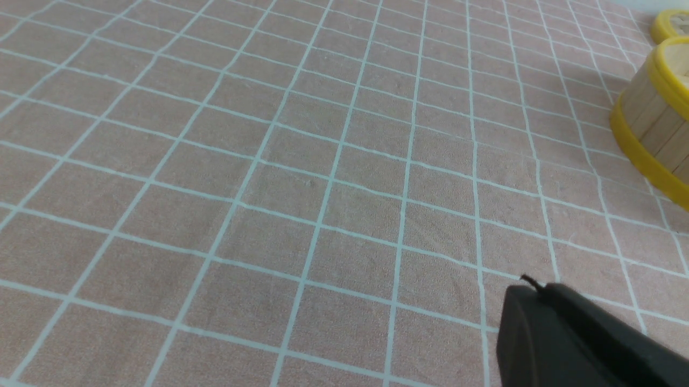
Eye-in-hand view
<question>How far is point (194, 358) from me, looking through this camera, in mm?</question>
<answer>210 mm</answer>
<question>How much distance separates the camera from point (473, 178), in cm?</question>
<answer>34.6 cm</answer>
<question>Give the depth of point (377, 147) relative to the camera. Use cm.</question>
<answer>34.5 cm</answer>
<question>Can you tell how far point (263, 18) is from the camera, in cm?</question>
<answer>43.7 cm</answer>
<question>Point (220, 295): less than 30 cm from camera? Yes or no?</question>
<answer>Yes</answer>
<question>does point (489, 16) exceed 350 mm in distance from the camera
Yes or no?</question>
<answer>Yes</answer>
